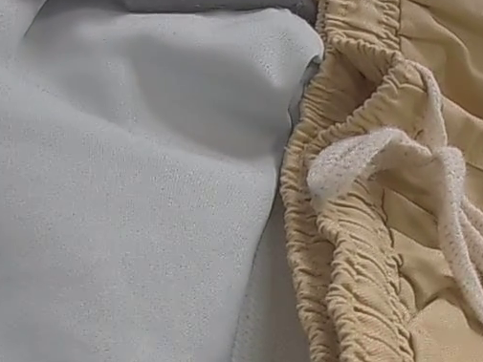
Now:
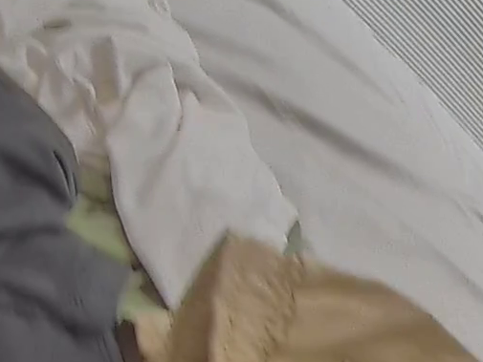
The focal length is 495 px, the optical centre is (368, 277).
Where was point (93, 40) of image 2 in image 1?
out of view
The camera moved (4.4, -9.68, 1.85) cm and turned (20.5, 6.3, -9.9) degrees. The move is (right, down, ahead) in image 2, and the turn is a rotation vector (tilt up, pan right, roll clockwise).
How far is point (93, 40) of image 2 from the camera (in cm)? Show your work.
Same point in image 1: out of view, so can't triangulate
Estimated depth ≈ 20.6 cm
